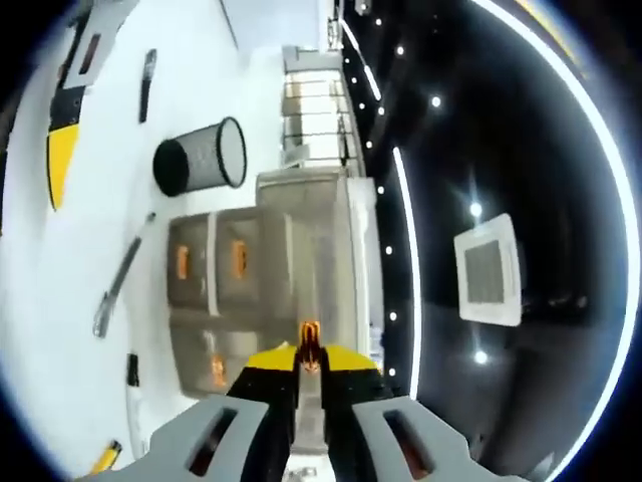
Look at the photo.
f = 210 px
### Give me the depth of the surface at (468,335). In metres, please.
About 1.978 m.

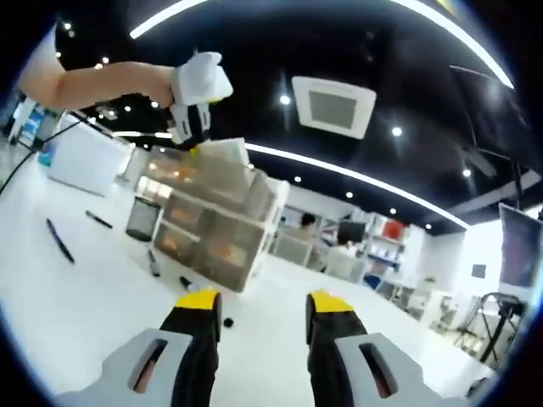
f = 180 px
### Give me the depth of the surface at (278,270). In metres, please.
About 0.717 m.

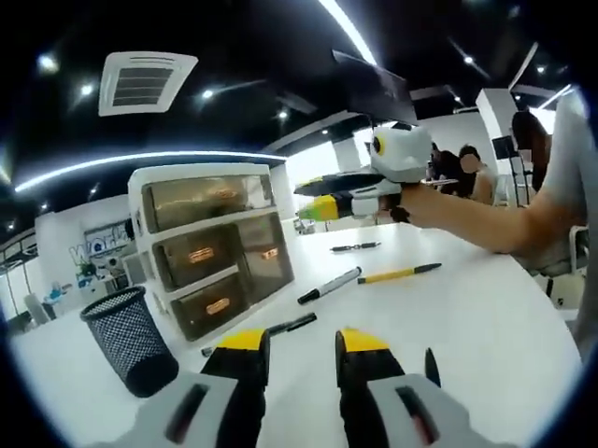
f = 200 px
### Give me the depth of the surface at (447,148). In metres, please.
About 3.189 m.

